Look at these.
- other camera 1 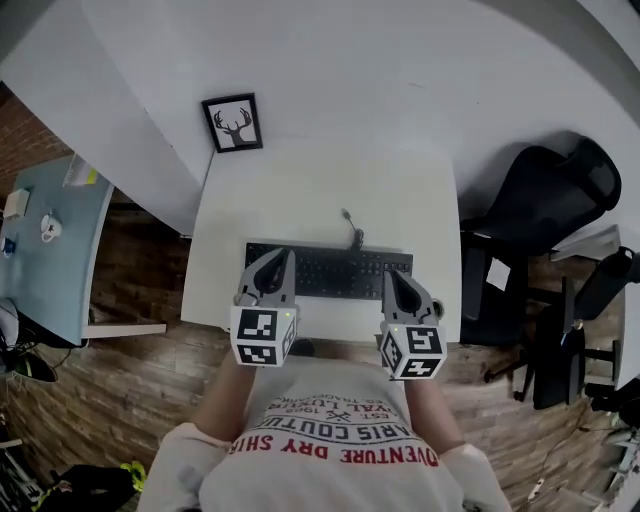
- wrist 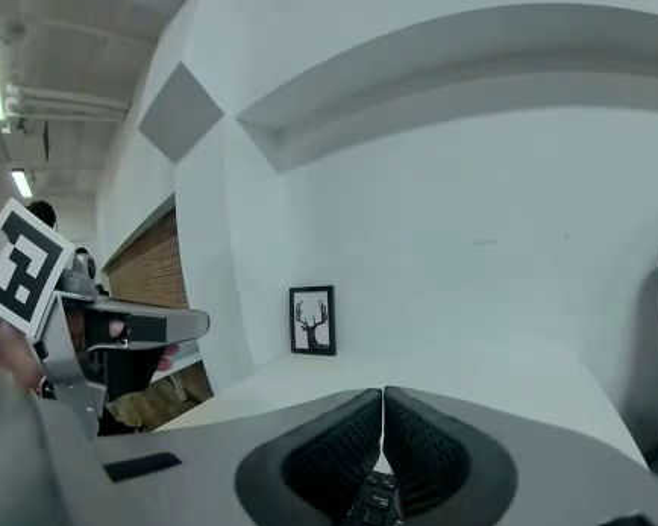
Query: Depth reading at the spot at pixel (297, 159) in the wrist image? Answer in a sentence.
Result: It's roughly 703 mm from the lens.
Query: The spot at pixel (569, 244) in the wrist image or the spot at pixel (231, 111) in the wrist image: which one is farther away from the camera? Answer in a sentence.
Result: The spot at pixel (231, 111) in the wrist image is the farther one.
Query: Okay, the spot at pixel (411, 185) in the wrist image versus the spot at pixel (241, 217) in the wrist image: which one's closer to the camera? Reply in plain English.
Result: Going with the spot at pixel (411, 185) in the wrist image.
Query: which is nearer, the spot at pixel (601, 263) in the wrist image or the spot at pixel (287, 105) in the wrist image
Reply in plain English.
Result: The spot at pixel (601, 263) in the wrist image, it seems.
